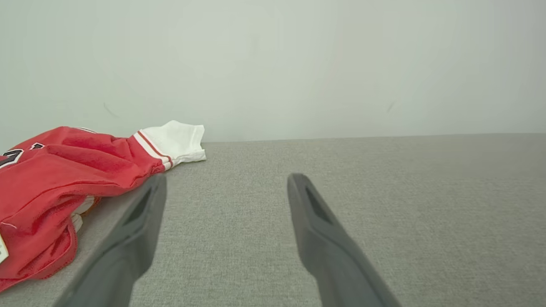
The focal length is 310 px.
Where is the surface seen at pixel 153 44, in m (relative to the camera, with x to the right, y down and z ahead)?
(-0.230, -0.213, 0.568)

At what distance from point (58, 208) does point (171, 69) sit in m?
0.414

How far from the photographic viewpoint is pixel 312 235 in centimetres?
8.5

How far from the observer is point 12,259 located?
0.665 ft

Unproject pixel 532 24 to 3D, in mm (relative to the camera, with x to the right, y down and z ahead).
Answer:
(462, -230, 606)

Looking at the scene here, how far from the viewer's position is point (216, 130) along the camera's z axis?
64.2cm

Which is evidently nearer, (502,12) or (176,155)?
(176,155)

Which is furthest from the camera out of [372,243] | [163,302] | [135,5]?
[135,5]

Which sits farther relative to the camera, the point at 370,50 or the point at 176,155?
the point at 370,50

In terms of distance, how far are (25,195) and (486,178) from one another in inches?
18.38

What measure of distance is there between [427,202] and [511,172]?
132mm

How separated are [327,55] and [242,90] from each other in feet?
0.565

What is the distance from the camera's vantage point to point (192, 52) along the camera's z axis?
1.900ft

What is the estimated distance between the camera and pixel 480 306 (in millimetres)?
220

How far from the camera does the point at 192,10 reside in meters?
0.551

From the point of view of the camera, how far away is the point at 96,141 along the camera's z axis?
0.377m

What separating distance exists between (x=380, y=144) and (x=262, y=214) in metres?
0.237

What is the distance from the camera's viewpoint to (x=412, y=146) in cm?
44.4

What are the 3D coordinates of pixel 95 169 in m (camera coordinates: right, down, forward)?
(-0.193, 0.016, 0.302)

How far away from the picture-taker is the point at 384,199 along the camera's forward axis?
0.321 metres

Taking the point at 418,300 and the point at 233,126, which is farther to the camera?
the point at 233,126

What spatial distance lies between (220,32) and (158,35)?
12.0 centimetres

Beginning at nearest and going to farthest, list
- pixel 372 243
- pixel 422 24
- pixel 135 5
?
pixel 372 243, pixel 135 5, pixel 422 24
